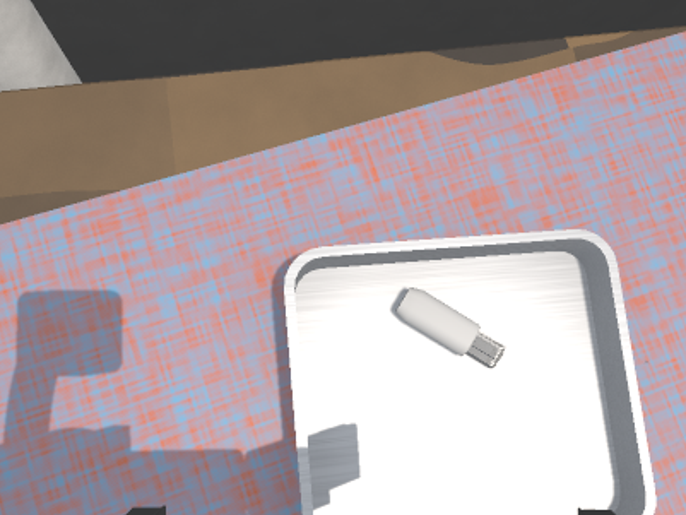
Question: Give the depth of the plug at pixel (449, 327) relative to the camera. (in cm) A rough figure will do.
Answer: 30

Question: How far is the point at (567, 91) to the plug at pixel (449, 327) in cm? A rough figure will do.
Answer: 15

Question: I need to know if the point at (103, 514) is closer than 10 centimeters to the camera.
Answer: no

